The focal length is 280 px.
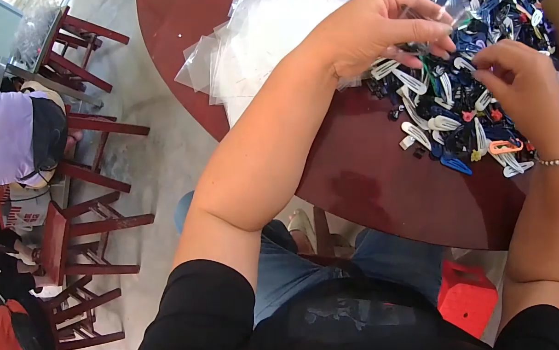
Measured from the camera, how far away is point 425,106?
0.967ft

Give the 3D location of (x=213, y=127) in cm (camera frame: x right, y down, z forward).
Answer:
(-8.5, -6.0, 35.5)

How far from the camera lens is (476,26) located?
243 millimetres

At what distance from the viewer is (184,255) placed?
272 mm

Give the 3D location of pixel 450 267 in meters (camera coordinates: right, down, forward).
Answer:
(0.667, 0.377, 0.932)

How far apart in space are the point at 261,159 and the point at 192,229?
10.8 cm

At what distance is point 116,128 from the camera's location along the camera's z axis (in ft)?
3.966

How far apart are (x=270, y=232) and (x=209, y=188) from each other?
22.15 inches

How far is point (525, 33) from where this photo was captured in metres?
0.245

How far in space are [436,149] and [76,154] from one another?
1.718 m

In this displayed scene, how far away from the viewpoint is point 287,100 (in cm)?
24.7

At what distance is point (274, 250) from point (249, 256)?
36.9 centimetres

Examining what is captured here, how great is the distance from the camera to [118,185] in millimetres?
1354

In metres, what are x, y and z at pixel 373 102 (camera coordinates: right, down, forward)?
(0.111, -0.086, 0.316)

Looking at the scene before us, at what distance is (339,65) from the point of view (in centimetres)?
23.4

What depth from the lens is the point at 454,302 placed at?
0.764 metres
